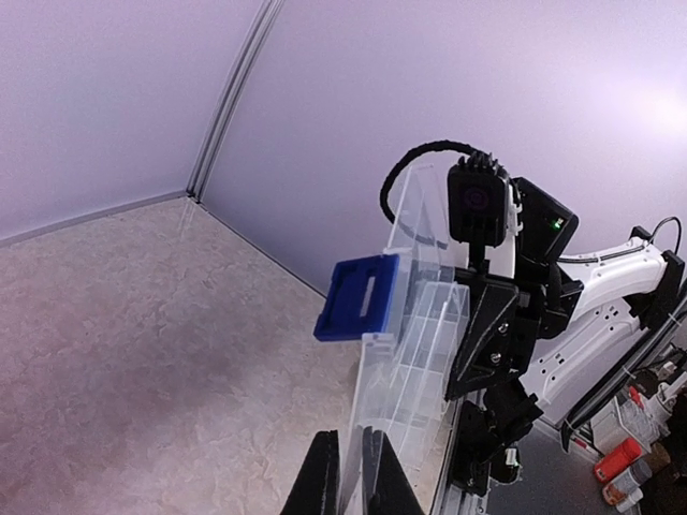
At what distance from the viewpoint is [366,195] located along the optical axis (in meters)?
0.729

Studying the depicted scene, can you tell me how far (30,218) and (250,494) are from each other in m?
0.538

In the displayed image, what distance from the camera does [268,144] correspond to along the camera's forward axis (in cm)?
77.3

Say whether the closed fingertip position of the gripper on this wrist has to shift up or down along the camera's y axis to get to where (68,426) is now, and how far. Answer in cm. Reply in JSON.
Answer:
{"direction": "down", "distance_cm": 12.4}

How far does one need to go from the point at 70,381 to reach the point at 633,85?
941 millimetres

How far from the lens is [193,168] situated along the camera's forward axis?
32.45 inches

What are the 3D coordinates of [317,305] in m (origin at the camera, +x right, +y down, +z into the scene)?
(-0.051, 0.087, 0.697)

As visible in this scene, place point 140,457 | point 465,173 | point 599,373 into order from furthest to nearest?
point 599,373 → point 140,457 → point 465,173

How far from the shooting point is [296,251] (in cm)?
82.0

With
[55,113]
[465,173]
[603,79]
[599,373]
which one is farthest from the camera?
[599,373]

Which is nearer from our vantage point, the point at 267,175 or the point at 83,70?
the point at 83,70

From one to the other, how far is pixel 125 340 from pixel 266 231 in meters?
0.456

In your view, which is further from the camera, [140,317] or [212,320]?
[212,320]

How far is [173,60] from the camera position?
0.568 m

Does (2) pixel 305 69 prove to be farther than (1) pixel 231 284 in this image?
Yes

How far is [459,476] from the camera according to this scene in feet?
1.562

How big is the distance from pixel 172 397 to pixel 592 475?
0.823 meters

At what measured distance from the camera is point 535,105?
56.7 cm

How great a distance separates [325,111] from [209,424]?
1.931 feet

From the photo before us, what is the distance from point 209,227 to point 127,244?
19.5cm

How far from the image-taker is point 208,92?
707 mm

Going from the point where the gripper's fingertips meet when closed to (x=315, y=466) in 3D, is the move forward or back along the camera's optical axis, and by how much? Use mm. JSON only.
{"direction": "back", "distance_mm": 20}

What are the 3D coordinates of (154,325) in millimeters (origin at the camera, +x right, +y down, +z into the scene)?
(-260, 92, 468)

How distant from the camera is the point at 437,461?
1.639ft

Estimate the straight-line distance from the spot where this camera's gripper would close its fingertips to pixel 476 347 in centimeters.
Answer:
11.1

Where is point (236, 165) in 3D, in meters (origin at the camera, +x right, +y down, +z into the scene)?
(-0.244, -0.208, 0.818)

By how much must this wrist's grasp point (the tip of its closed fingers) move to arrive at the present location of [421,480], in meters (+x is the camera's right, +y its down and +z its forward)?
(0.105, 0.258, 0.364)
